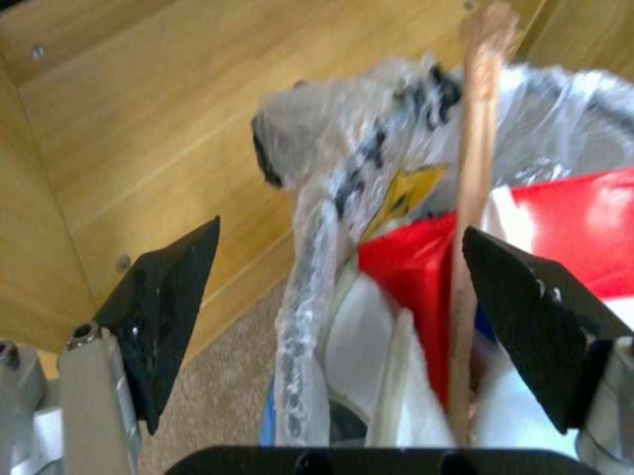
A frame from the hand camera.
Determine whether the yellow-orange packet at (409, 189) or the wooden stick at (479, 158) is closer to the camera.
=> the wooden stick
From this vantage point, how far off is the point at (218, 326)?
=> 35.5 cm
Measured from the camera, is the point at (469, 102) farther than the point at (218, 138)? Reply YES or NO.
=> NO
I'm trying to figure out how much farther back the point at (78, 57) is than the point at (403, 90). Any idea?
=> 21.5 cm
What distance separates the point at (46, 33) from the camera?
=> 37.5 cm
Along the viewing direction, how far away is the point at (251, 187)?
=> 32.7 cm
